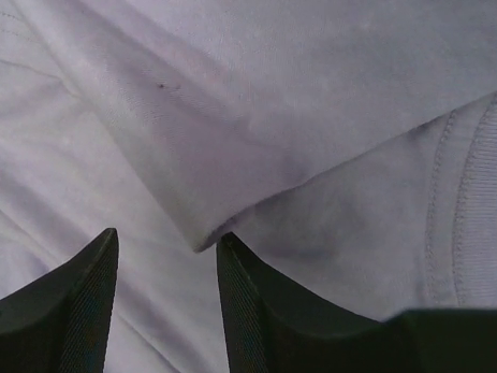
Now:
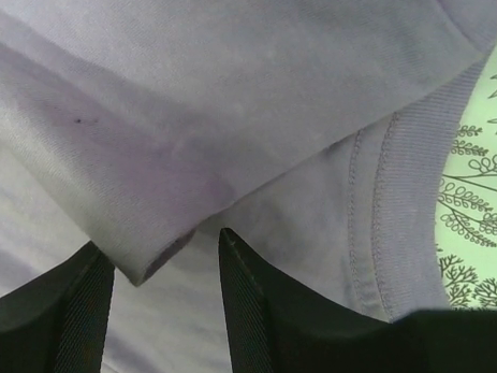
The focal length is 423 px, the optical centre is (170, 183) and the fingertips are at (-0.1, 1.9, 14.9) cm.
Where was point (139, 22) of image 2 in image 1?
out of view
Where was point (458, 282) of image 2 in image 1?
out of view
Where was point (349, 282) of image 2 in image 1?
[422, 278]
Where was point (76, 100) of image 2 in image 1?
[161, 66]
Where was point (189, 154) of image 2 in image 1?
[266, 127]
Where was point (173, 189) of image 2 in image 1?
[246, 161]
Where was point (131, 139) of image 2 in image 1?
[210, 107]
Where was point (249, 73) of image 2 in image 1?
[340, 45]
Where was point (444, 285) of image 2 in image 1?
out of view
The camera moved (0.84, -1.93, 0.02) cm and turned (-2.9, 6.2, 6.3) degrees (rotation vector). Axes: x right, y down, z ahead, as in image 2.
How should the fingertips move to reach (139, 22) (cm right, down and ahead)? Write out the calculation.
Match in image 1: out of view, so can't triangulate
Depth ≈ 13.4 cm
Right of the camera = (x - centre x) × depth / focal length = (139 - 170) × 13.4 / 423 = -1.0 cm
Down from the camera = (y - centre y) × depth / focal length = (22 - 183) × 13.4 / 423 = -5.1 cm
Offset = (right, down, depth) - fingertips = (-1.0, -5.1, 13.4) - (-0.1, 1.9, 14.9) = (-0.9, -7.0, -1.5) cm
Between the fingers? no
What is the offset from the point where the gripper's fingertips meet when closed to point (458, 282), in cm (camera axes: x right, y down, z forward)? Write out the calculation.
Match in image 1: out of view, so can't triangulate
Depth ≈ 13.8 cm
Right of the camera ≈ 9.6 cm
Down from the camera ≈ 3.3 cm
Offset = (right, down, depth) - fingertips = (9.6, 3.3, 13.8) - (-0.1, 1.9, 14.9) = (9.7, 1.4, -1.1) cm
Between the fingers? no
